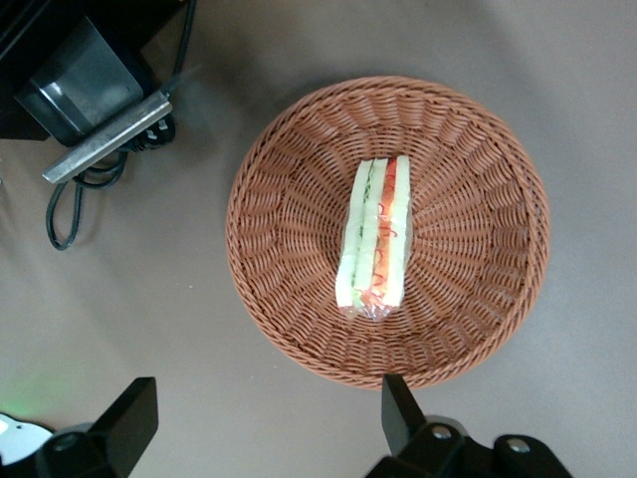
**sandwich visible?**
yes

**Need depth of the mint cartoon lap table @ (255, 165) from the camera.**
not in this picture

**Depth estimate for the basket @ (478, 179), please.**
0.364 m

